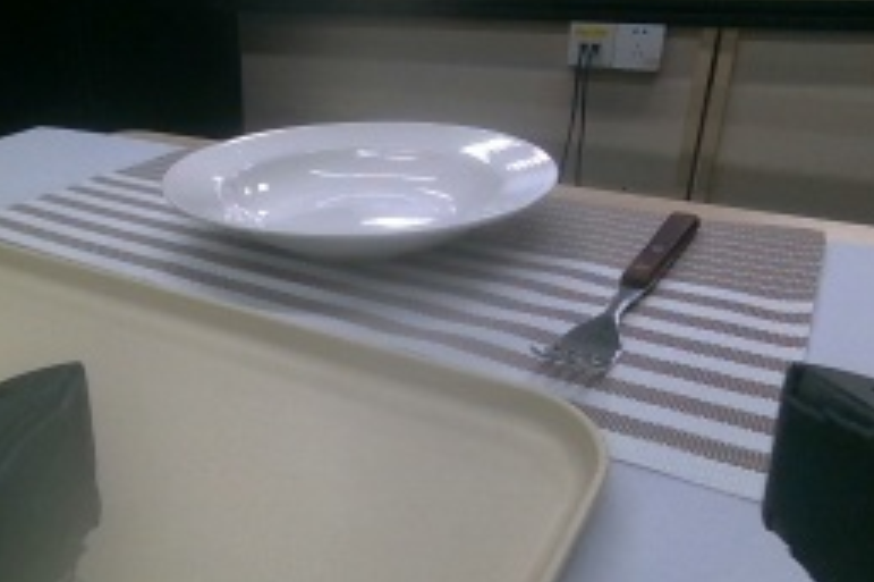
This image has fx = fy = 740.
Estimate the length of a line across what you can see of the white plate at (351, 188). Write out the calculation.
True span: about 19.3 cm
Edges: (164, 190), (549, 190)
Span in the image = 549 - 164 = 385 px
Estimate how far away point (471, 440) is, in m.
0.235
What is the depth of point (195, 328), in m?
0.307
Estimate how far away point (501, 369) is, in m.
0.279
